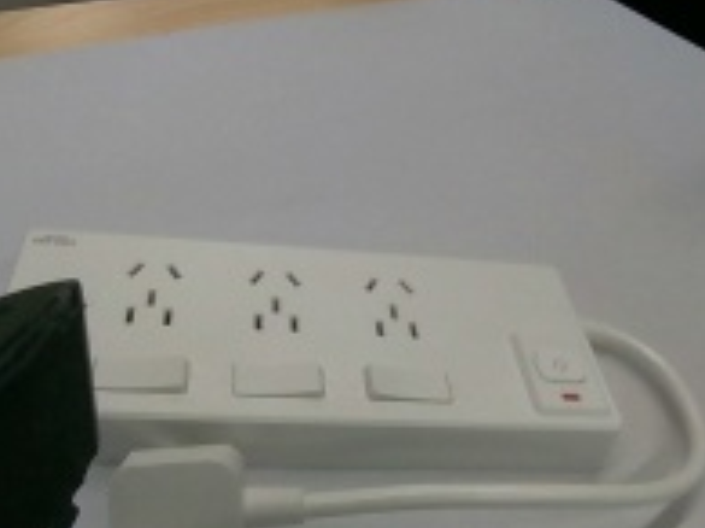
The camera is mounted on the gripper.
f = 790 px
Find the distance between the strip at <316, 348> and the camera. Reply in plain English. The camera is separated from the strip at <316, 348> by 27.2 cm.
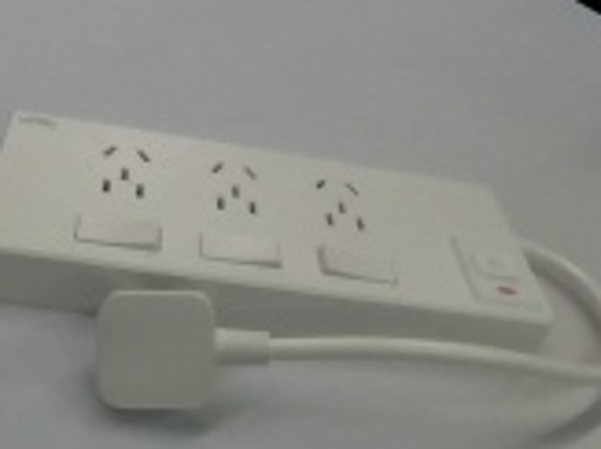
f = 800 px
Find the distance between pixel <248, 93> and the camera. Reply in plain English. The camera is separated from pixel <248, 93> by 43.1 cm.
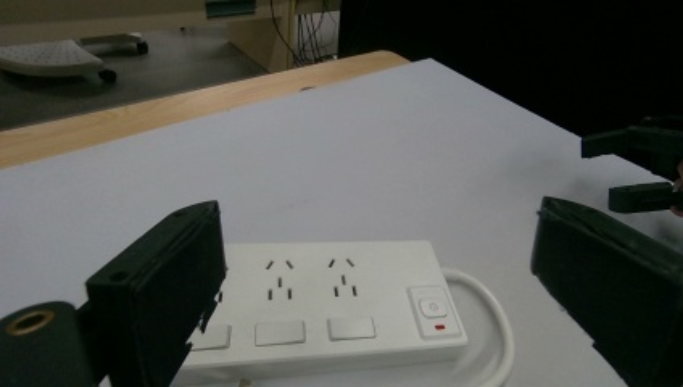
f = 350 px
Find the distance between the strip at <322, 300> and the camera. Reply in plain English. The camera is separated from the strip at <322, 300> by 23.1 cm.
